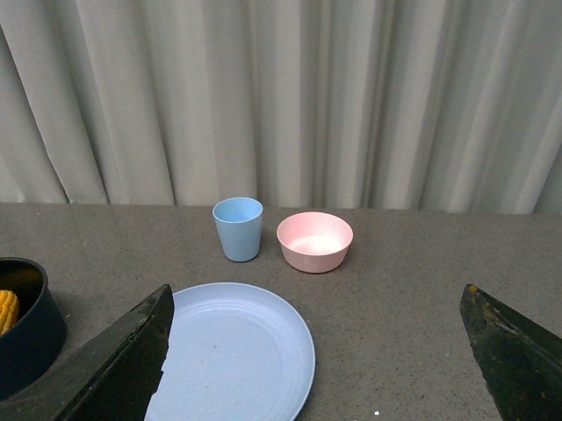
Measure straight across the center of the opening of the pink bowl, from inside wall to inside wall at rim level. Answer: 12 cm
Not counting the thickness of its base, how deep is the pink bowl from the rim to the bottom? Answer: 4 cm
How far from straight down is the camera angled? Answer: 61°
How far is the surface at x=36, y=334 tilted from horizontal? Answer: 86°
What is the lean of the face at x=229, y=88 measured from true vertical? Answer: 1°
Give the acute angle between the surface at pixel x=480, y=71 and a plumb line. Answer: 0°
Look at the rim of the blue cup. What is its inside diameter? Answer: 7 cm
